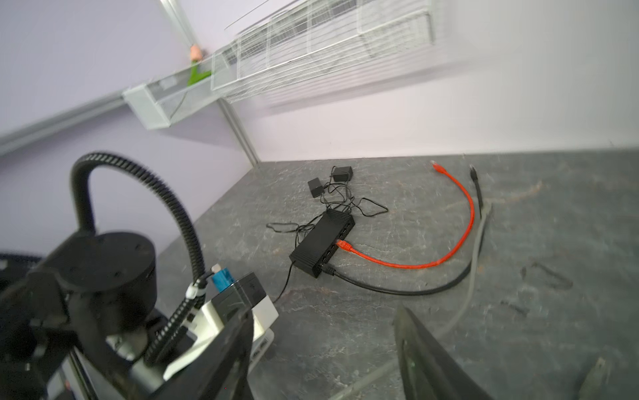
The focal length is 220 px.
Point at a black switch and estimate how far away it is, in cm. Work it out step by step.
Pixel: (323, 242)
Edge pixels: (301, 269), (343, 210)
Size in pixels = sqrt((343 - 301)^2 + (269 - 210)^2) = 72 px
Real size: about 14.7 cm
Distance from the camera = focal length * real size / size in pixels = 220 * 14.7 / 72 = 44.9 cm
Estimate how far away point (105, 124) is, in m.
0.607
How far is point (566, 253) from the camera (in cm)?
31.2
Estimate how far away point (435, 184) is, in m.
0.502
